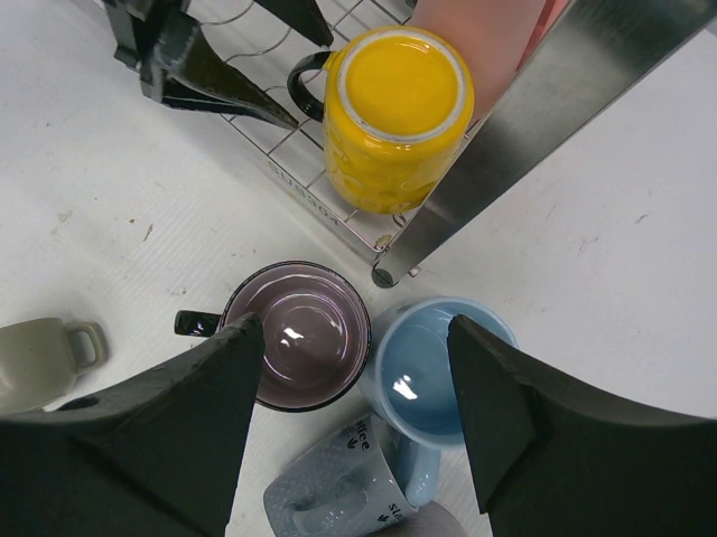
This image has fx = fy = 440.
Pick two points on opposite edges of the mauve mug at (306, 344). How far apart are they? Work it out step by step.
Physical size ≈ 8.8 cm
Edges: (238, 287), (353, 383)
Size in the image = sqrt((353 - 238)^2 + (383 - 287)^2) = 150 px
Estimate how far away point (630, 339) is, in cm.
35.8
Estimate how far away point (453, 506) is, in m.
0.328
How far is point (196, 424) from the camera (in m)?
0.088
